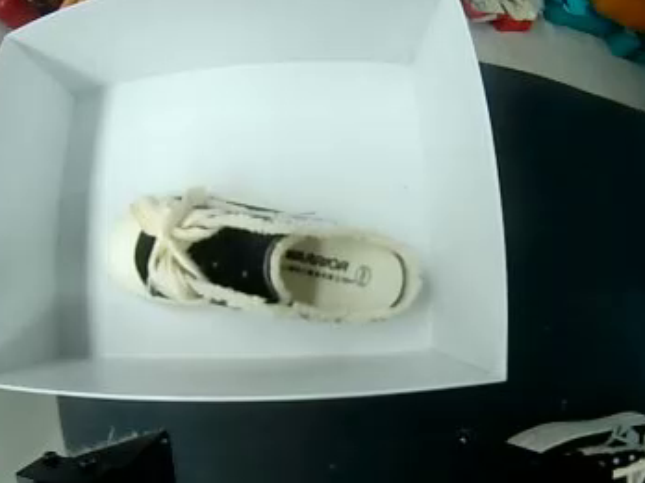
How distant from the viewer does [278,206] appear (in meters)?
0.349

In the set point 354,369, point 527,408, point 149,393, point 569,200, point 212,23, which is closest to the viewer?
point 149,393

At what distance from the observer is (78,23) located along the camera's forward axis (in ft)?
0.836

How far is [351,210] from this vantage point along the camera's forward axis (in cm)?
35.1

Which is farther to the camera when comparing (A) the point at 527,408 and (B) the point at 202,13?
(A) the point at 527,408

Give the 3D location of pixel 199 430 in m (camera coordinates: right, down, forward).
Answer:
(-0.114, 0.170, 0.316)

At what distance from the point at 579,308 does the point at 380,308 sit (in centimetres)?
23.3

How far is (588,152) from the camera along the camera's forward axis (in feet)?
1.238

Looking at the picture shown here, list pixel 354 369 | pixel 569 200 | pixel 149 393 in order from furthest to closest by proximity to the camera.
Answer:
1. pixel 569 200
2. pixel 354 369
3. pixel 149 393

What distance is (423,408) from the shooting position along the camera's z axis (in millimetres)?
328

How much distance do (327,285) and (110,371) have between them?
7.41 inches

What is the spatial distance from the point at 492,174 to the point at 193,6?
26.6 centimetres

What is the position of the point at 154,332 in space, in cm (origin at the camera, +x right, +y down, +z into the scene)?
(-15.4, 8.0, 32.8)

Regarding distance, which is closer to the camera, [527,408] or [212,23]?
[212,23]

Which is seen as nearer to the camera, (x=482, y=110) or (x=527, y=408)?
(x=482, y=110)

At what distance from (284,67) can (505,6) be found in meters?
1.322

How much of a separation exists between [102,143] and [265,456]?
352mm

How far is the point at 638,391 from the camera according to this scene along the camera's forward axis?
338mm

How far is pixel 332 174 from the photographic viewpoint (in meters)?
0.356

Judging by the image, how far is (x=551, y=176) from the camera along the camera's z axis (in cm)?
36.9

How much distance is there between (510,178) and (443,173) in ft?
0.365

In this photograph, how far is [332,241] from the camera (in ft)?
1.051

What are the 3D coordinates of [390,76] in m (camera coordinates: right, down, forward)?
(0.069, -0.171, 0.375)
